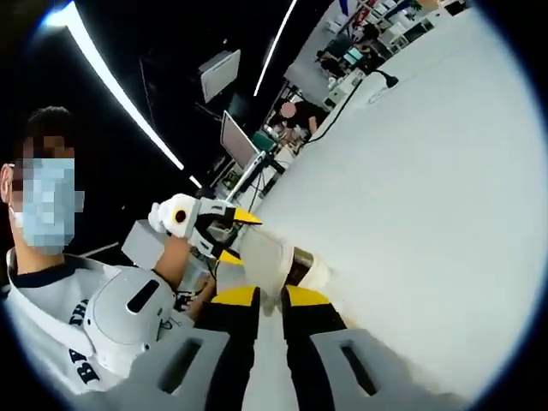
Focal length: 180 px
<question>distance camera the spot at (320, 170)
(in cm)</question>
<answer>35.7</answer>
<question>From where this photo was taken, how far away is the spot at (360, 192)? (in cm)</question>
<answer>18.1</answer>
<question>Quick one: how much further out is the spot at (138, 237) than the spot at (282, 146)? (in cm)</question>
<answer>154.3</answer>
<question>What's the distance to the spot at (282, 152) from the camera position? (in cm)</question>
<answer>209.0</answer>
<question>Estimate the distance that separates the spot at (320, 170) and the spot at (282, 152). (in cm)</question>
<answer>181.9</answer>
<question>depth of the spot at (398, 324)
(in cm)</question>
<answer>5.9</answer>
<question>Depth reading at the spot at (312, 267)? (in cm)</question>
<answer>13.1</answer>
